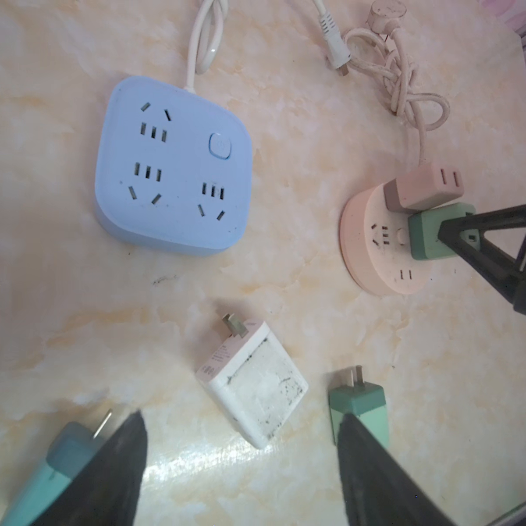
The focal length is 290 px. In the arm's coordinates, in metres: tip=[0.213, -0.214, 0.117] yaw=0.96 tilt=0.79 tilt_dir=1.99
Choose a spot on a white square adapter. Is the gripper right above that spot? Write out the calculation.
White square adapter: at (252, 378)
Where the gripper would land: (162, 376)
Offset right in the picture ≈ 0.049 m
Offset up in the picture ≈ -0.001 m
Picture right, in the arm's axes = (cos(yaw), sin(yaw)) = (cos(0.96), sin(0.96)) = (0.574, 0.819)
Picture up, in the arm's axes = (-sin(yaw), cos(yaw)) = (-0.819, 0.574)
Move = offset right × picture right + offset up × picture up = 0.049 × (0.574, 0.819) + (-0.001) × (-0.819, 0.574) = (0.029, 0.040) m
Target = tip + move = (0.213, -0.214) + (0.029, 0.040) = (0.242, -0.174) m
Distance to move = √(0.029² + 0.040²) = 0.049 m
Lined up (within 0.02 m)? 0.049 ≥ 0.02, so no
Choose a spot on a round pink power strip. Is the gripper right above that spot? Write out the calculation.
Round pink power strip: at (383, 267)
Where the gripper would land: (162, 376)
Offset right in the picture ≈ 0.181 m
Offset up in the picture ≈ 0.075 m
Picture right, in the arm's axes = (cos(yaw), sin(yaw)) = (cos(0.96), sin(0.96)) = (0.574, 0.819)
Picture up, in the arm's axes = (-sin(yaw), cos(yaw)) = (-0.819, 0.574)
Move = offset right × picture right + offset up × picture up = 0.181 × (0.574, 0.819) + 0.075 × (-0.819, 0.574) = (0.042, 0.191) m
Target = tip + move = (0.213, -0.214) + (0.042, 0.191) = (0.255, -0.023) m
Distance to move = √(0.042² + 0.191²) = 0.196 m
Lined up (within 0.02 m)? 0.196 ≥ 0.02, so no
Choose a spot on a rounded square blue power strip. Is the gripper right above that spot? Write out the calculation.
Rounded square blue power strip: at (173, 165)
Where the gripper would land: (162, 376)
Offset right in the picture ≈ -0.006 m (measured in the arm's xy plane; from this camera angle, the point appears right of the landing spot)
Offset up in the picture ≈ 0.122 m
Picture right, in the arm's axes = (cos(yaw), sin(yaw)) = (cos(0.96), sin(0.96)) = (0.574, 0.819)
Picture up, in the arm's axes = (-sin(yaw), cos(yaw)) = (-0.819, 0.574)
Move = offset right × picture right + offset up × picture up = -0.006 × (0.574, 0.819) + 0.122 × (-0.819, 0.574) = (-0.103, 0.065) m
Target = tip + move = (0.213, -0.214) + (-0.103, 0.065) = (0.110, -0.149) m
Distance to move = √((-0.103)² + 0.065²) = 0.122 m
Lined up (within 0.02 m)? 0.122 ≥ 0.02, so no
